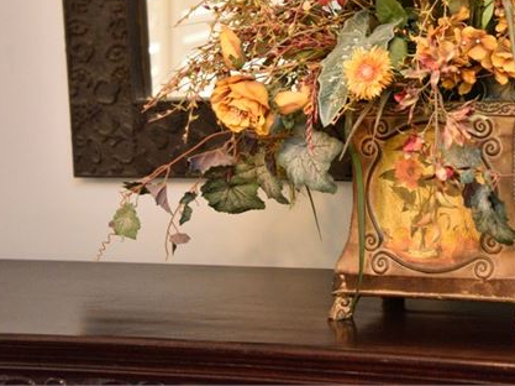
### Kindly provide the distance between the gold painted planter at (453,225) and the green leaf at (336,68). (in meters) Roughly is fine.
Approx. 0.24 m

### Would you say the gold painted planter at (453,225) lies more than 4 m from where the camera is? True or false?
False

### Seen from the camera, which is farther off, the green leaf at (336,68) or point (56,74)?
Point (56,74)

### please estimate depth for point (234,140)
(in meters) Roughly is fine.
Approx. 2.25 m

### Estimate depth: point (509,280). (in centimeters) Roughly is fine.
Approx. 219 cm

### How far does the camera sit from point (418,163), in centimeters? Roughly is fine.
Approx. 218 cm

